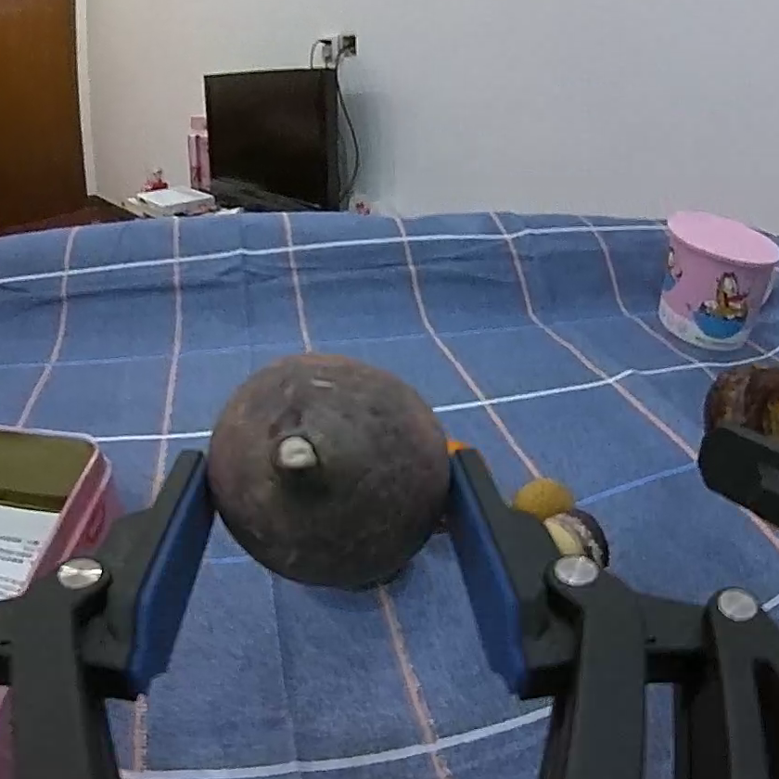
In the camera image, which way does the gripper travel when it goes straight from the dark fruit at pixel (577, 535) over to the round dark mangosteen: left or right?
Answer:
left
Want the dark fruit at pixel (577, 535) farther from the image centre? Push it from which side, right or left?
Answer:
left
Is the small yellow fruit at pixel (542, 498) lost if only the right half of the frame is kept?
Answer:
no
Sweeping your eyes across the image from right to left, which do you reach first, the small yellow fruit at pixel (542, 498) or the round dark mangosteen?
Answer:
the small yellow fruit
